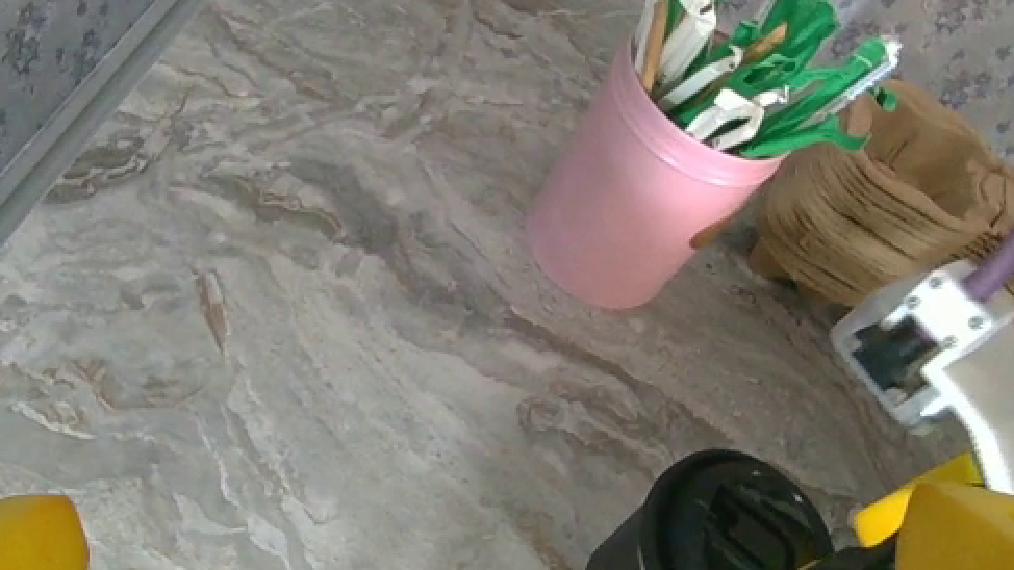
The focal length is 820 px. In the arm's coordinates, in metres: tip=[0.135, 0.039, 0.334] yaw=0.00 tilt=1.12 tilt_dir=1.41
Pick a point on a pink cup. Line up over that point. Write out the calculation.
Pink cup: at (636, 196)
Where the gripper would land: below the picture
Offset right in the picture: about 0.155 m
Offset up in the picture: about 0.259 m
Picture right, in the arm's axes = (cos(yaw), sin(yaw)) = (cos(0.00), sin(0.00)) = (1.000, 0.000)
Picture up, in the arm's axes = (-sin(yaw), cos(yaw)) = (0.000, 1.000)
Move = offset right * picture right + offset up * picture up = 0.155 * (1.000, 0.000) + 0.259 * (0.000, 1.000) = (0.155, 0.259) m
Target = tip + move = (0.135, 0.039) + (0.155, 0.259) = (0.290, 0.298) m
Distance to move = sqrt(0.155^2 + 0.259^2) = 0.302 m
Lined up before the move (within 0.02 m)? 0.302 >= 0.02, so no
